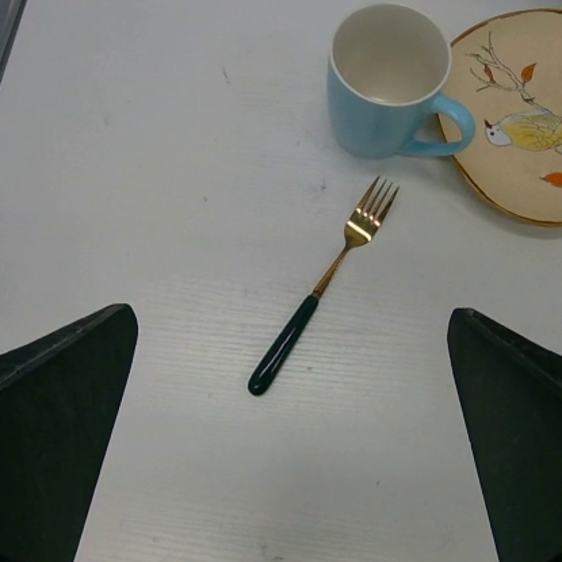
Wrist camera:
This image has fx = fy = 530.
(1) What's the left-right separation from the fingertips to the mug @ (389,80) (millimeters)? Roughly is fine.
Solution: Right: 65 mm.
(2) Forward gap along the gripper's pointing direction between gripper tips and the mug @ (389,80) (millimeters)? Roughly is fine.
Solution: 290 mm.
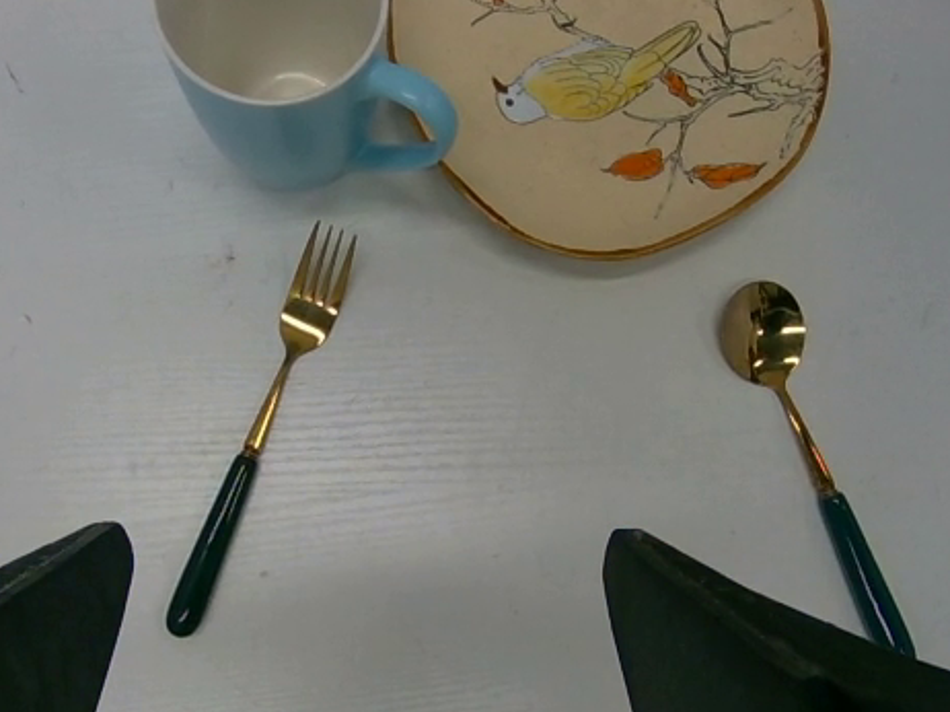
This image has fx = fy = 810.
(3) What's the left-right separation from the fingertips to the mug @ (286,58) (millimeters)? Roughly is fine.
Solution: Left: 45 mm.
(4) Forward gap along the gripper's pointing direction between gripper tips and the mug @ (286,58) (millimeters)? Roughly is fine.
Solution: 281 mm.
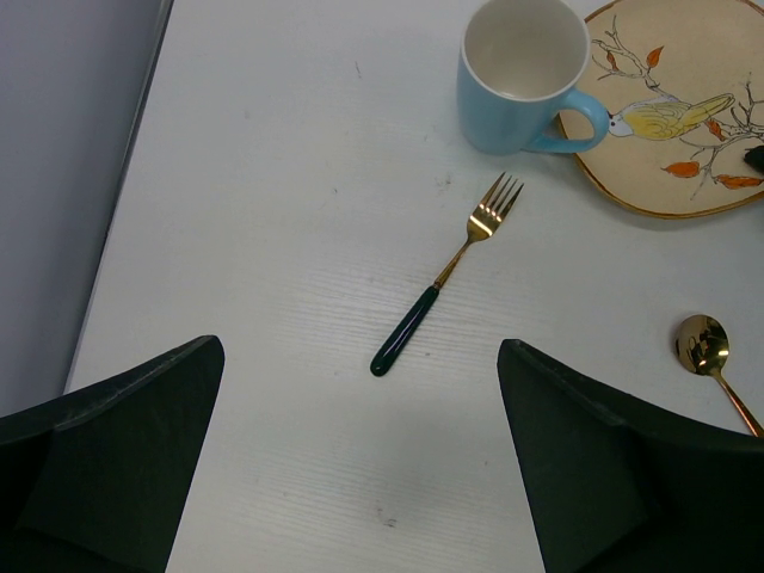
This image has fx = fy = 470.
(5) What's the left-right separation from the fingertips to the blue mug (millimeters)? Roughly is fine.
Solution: Right: 115 mm.
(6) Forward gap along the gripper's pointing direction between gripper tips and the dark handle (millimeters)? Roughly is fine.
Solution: 131 mm.
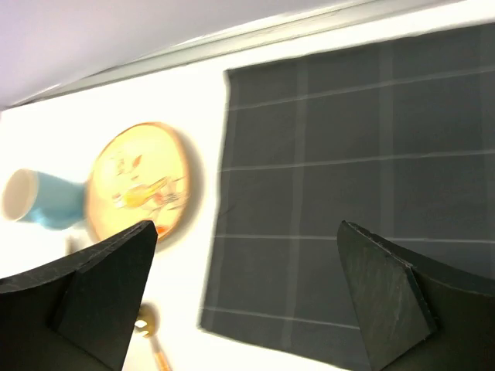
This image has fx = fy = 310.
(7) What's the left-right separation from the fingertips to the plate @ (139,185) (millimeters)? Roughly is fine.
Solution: Left: 160 mm.
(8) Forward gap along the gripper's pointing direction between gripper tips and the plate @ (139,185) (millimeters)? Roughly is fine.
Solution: 217 mm.
